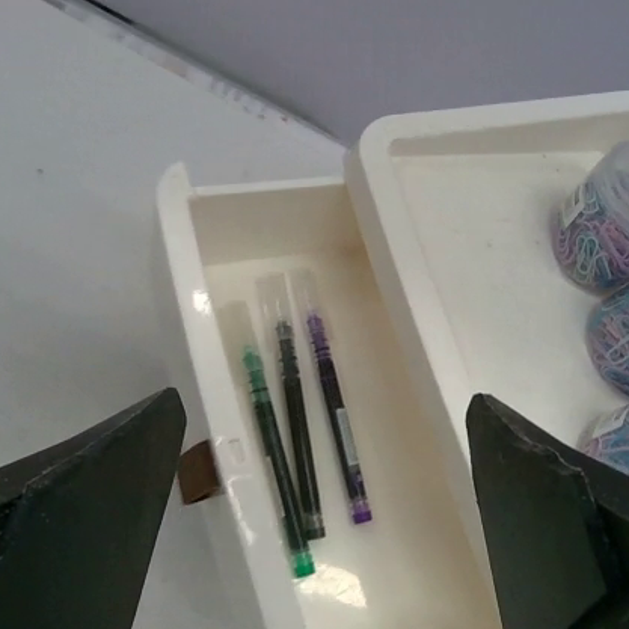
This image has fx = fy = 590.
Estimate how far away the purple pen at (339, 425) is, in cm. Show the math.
True size: about 14.0 cm
Opposite edges: (300, 272), (364, 522)
Apparent size = sqrt((364 - 300)^2 + (522 - 272)^2) = 258 px
Distance from the camera = focal length * true size / apparent size = 590 * 14.0 / 258 = 32.0 cm
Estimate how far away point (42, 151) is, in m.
0.490
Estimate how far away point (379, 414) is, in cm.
31.9
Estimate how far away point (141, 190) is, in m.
0.509
